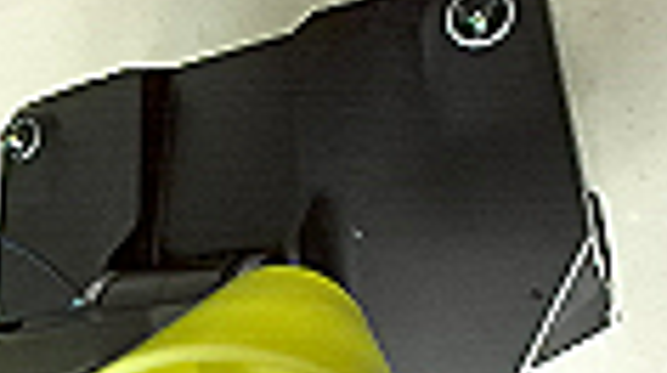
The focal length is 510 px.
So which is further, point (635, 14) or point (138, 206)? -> Point (635, 14)
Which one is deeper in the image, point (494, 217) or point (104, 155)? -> Point (104, 155)
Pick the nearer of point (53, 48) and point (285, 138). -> Point (285, 138)
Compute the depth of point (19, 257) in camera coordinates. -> 58.9 centimeters
